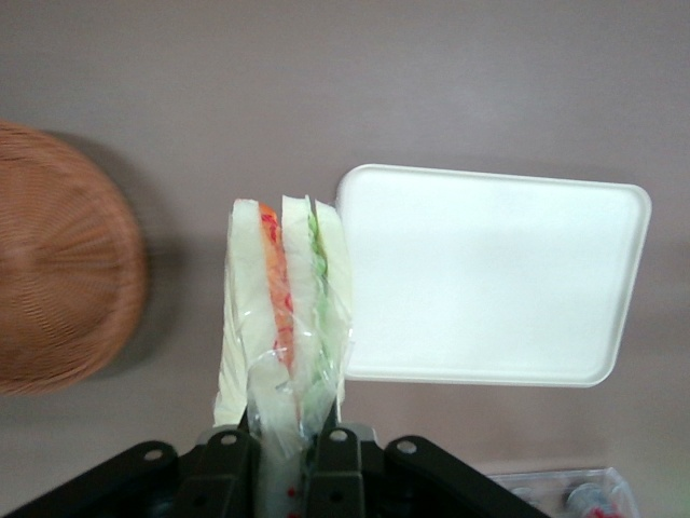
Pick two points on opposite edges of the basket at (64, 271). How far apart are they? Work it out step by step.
True size: about 25.7 cm
Edges: (74, 149), (74, 382)
Size in the image = 382 - 149 = 233 px
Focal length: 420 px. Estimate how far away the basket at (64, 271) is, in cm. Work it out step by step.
Distance from the camera = focal length * true size / size in the image = 420 * 25.7 / 233 = 46.3 cm
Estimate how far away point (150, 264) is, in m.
0.497
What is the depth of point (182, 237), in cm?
49.3
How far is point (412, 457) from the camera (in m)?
0.105
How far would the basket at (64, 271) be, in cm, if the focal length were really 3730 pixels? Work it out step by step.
Distance from the camera = focal length * true size / size in the image = 3730 * 25.7 / 233 = 411.4 cm
